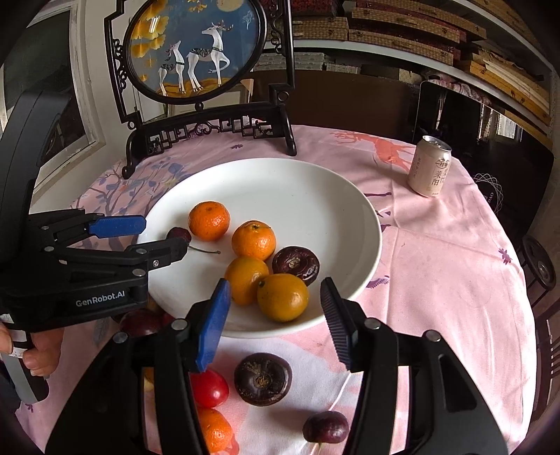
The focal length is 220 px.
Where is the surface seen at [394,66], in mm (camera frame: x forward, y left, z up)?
(766, -620, 857)

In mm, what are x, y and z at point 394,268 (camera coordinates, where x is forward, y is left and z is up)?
(199, -122, -42)

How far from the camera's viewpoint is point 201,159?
0.401 meters

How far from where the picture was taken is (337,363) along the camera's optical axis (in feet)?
0.461

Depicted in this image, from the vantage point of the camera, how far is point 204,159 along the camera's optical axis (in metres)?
0.402

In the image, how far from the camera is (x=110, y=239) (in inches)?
9.81

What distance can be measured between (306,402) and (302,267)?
11.1 centimetres

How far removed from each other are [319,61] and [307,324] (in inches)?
46.67

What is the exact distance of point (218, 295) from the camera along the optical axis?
0.331ft

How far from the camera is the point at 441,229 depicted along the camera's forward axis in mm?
223

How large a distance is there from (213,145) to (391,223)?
40.8cm

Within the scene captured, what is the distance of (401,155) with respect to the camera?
0.401 metres

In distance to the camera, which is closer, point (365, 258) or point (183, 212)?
point (365, 258)

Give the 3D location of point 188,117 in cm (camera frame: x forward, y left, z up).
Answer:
(39.4, 19.2, 24.1)

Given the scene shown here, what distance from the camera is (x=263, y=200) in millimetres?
284

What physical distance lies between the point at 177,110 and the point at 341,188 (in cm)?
140.7

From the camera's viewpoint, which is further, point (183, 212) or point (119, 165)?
point (119, 165)

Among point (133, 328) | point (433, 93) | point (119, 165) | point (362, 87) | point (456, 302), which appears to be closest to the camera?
point (133, 328)

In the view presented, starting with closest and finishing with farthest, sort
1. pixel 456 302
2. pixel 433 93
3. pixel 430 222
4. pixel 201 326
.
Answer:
pixel 201 326 → pixel 456 302 → pixel 430 222 → pixel 433 93

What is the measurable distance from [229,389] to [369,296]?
146 mm

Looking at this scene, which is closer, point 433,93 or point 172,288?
point 172,288

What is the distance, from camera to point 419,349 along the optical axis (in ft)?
0.200

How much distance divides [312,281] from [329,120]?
101.1cm
